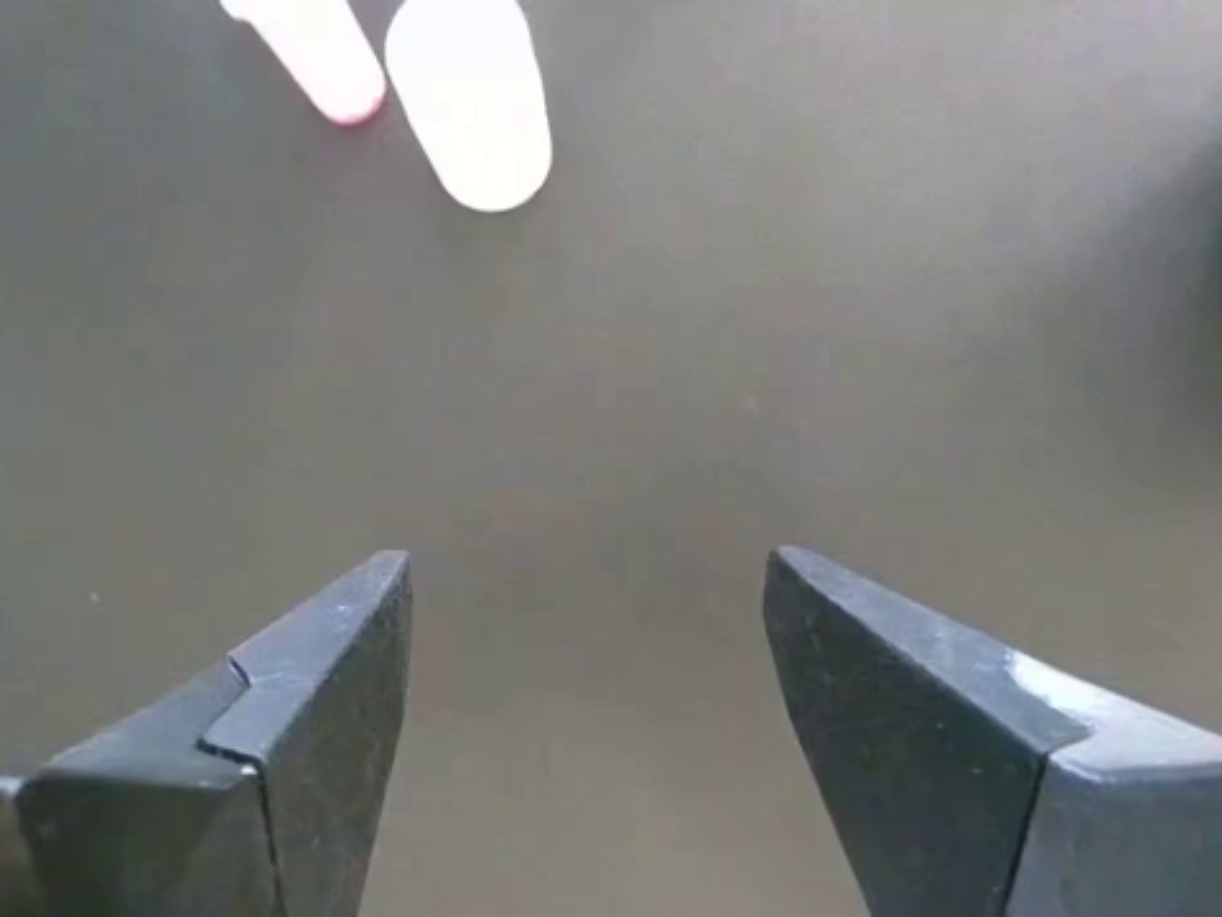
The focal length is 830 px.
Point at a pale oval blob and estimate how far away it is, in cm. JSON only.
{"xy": [464, 67], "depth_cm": 17.9}
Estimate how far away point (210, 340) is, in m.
0.244
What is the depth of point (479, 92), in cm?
18.2
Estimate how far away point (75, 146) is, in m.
0.254
